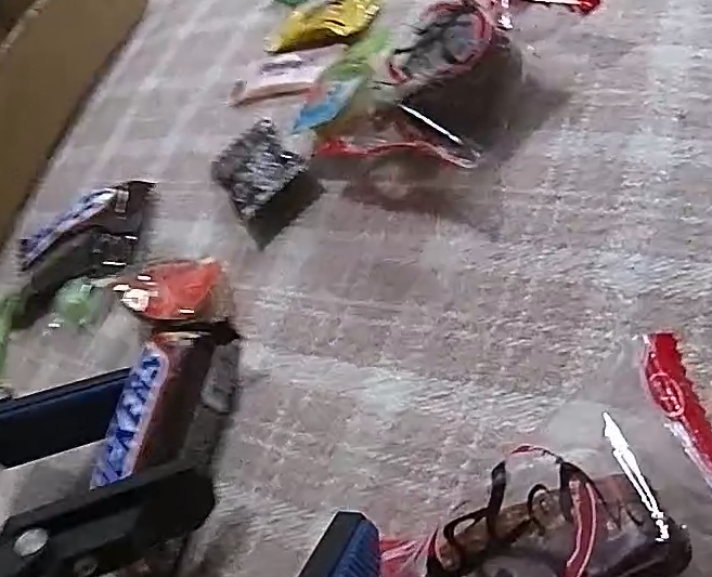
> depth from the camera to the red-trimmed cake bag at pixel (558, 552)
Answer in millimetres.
91 mm.
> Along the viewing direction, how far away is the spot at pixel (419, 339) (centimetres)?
16 cm.
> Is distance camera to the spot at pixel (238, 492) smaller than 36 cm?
Yes.
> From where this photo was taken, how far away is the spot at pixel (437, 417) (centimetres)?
15 cm.
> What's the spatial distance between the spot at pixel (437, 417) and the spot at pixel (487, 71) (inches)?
4 in.
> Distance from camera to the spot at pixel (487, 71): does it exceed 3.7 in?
Yes.
